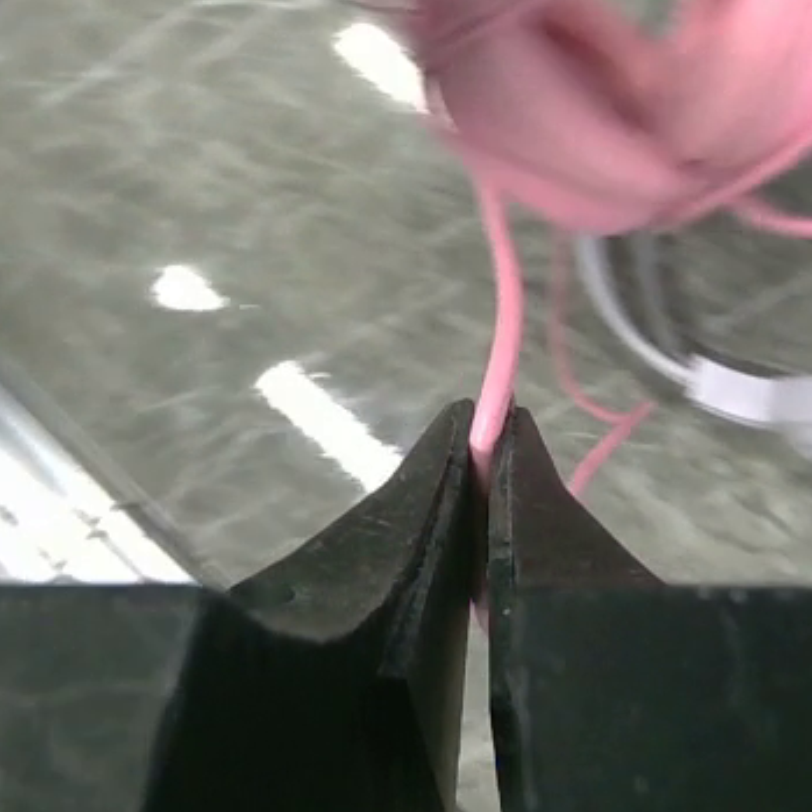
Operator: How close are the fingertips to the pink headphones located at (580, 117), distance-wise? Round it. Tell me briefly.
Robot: Approximately 16 centimetres.
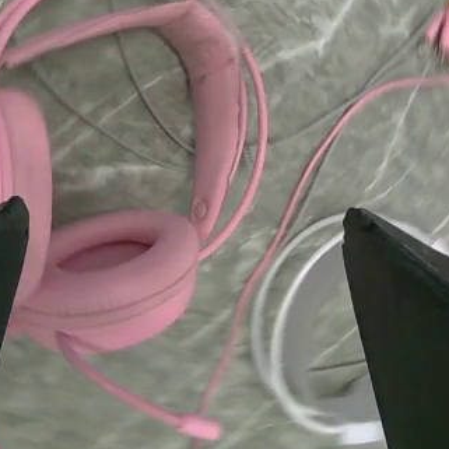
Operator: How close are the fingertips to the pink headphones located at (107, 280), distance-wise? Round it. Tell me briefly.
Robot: Approximately 13 centimetres.
